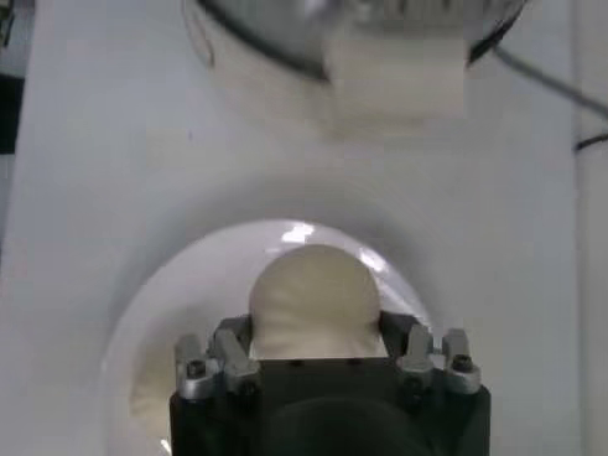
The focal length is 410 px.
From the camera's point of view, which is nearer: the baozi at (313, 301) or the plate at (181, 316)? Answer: the baozi
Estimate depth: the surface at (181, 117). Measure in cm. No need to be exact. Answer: 32 centimeters
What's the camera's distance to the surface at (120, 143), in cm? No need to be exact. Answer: 32 centimeters
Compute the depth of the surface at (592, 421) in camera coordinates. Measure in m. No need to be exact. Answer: 0.31 meters
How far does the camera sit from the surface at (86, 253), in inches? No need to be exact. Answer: 12 inches
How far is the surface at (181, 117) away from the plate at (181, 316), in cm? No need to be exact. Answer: 15 centimeters
